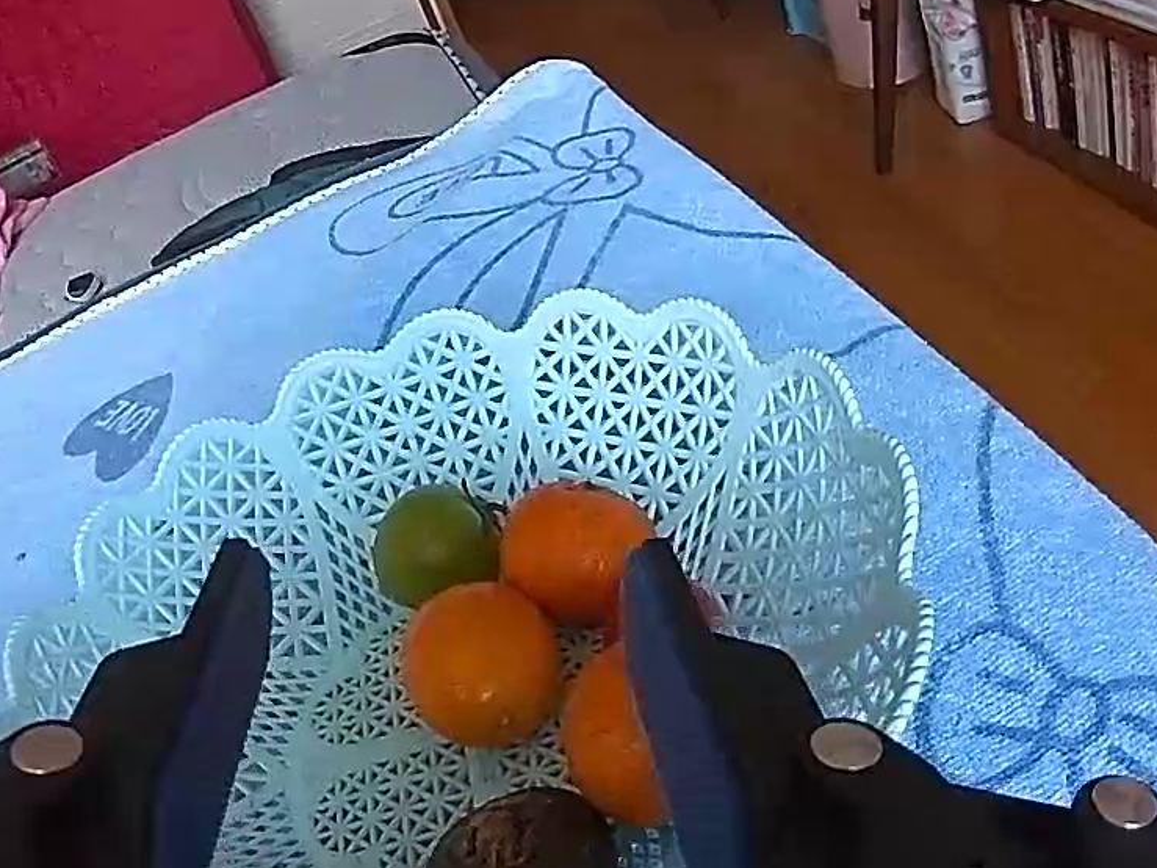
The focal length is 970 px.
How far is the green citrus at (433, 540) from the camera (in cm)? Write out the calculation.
True size ≈ 3.5 cm
Opposite edges: (371, 563), (489, 520)
Size in pixels = √((489 − 371)² + (563 − 520)²) = 126 px
Distance from the camera = focal length × true size / size in pixels = 970 × 3.5 / 126 = 26.9 cm
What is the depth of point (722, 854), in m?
0.072
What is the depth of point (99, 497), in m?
0.384
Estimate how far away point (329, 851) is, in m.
0.207
